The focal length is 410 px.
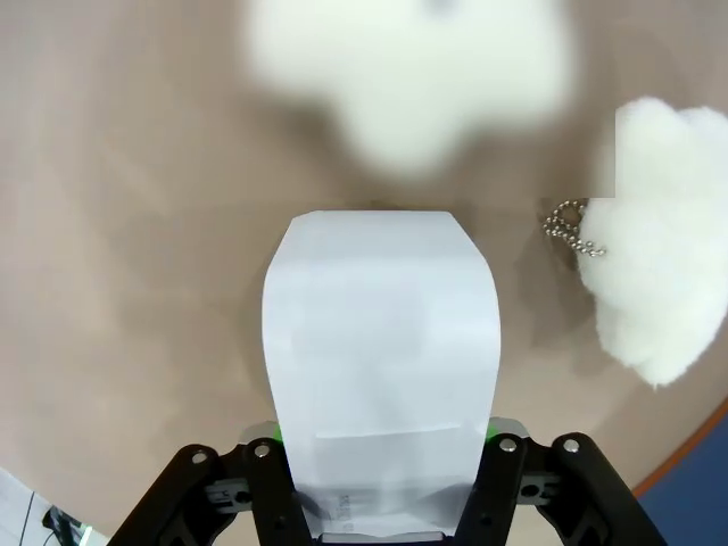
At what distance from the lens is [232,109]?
0.387ft

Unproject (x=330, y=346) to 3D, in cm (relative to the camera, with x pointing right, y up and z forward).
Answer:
(-0.8, -1.0, 8.0)

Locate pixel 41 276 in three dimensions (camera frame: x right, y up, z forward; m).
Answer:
(-0.147, 0.008, 0.141)

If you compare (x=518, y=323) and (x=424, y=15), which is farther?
(x=518, y=323)

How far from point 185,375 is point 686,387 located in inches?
10.40

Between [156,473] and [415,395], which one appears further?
[156,473]

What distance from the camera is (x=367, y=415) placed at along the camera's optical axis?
87 mm

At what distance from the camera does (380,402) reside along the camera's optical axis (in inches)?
3.39

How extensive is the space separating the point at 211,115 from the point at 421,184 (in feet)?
0.241

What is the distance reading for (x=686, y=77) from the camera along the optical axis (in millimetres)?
111

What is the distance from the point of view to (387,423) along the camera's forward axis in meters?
0.089

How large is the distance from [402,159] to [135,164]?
0.093 m

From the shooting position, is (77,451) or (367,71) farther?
(77,451)

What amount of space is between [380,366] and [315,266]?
2.4 centimetres

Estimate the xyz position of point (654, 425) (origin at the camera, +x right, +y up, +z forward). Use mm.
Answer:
(167, -78, 194)

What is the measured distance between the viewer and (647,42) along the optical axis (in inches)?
4.19

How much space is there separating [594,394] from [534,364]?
0.145ft

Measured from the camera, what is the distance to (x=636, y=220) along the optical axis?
0.103 metres

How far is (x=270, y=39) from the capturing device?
107 mm

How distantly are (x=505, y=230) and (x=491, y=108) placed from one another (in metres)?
0.043

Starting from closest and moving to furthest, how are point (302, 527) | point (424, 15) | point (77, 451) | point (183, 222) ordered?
point (302, 527)
point (424, 15)
point (183, 222)
point (77, 451)

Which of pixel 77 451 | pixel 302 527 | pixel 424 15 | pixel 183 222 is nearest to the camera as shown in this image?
pixel 302 527

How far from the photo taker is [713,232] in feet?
0.319
